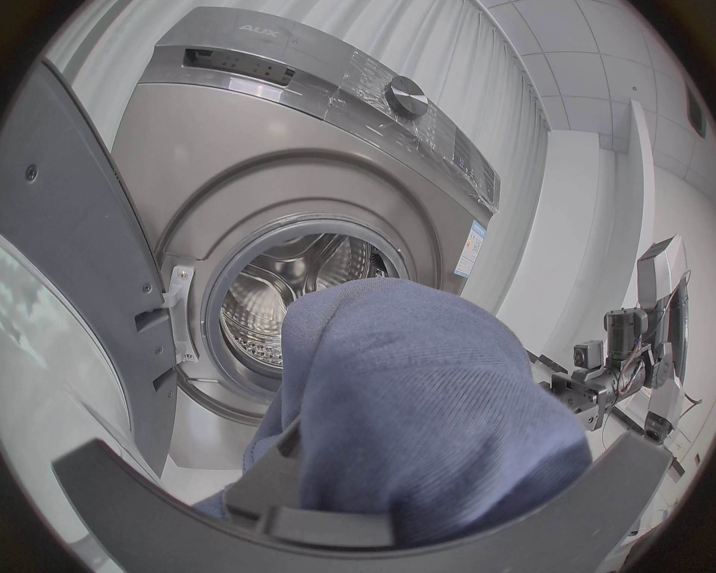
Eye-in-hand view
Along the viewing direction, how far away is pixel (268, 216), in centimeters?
Maybe 19.1 centimeters.
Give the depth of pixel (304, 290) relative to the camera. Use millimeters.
Somewhere near 547 millimeters.
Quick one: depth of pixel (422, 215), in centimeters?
I'd estimate 27.4 centimeters.
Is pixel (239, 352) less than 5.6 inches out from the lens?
no
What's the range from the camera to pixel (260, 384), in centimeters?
It's about 27.8 centimeters away.
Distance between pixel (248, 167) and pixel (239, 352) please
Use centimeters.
Just about 28.3 centimeters.
